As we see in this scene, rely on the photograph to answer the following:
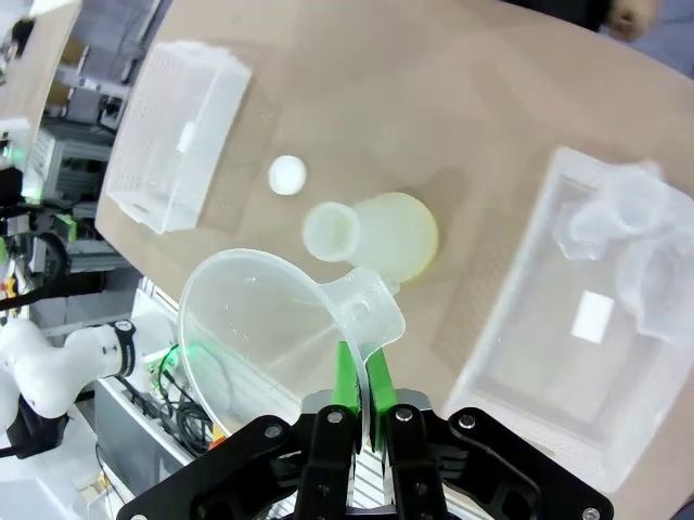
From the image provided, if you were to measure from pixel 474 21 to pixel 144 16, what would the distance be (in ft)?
8.803

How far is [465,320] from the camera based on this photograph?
0.428 meters

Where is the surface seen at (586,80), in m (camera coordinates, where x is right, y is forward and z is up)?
(0.271, 0.354, 0.211)

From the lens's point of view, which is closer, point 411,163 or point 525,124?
point 525,124

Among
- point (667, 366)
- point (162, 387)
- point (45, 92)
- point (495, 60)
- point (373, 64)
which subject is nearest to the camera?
point (667, 366)

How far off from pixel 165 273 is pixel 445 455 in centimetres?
65.6

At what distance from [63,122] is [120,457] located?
1714mm

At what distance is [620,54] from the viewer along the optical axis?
0.331 meters

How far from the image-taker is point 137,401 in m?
0.895

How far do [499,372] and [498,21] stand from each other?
42.3 centimetres

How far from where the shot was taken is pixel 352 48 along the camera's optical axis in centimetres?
47.7

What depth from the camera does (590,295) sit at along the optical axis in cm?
36.5

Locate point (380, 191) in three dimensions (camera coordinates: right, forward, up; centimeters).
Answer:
(3.9, 46.8, 9.0)

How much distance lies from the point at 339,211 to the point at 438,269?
7.05 inches

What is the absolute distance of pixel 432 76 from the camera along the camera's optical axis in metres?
0.434

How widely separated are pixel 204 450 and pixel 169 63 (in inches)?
32.40

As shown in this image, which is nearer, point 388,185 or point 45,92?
point 388,185

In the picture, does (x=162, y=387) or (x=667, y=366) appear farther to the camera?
(x=162, y=387)

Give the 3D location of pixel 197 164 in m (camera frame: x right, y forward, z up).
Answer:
(-0.227, 0.550, 0.154)

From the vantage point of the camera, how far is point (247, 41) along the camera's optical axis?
557mm

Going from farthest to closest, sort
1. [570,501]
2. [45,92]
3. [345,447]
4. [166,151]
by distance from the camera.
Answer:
[45,92] → [166,151] → [345,447] → [570,501]

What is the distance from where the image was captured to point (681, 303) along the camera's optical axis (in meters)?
0.316

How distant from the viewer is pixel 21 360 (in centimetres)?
51.2
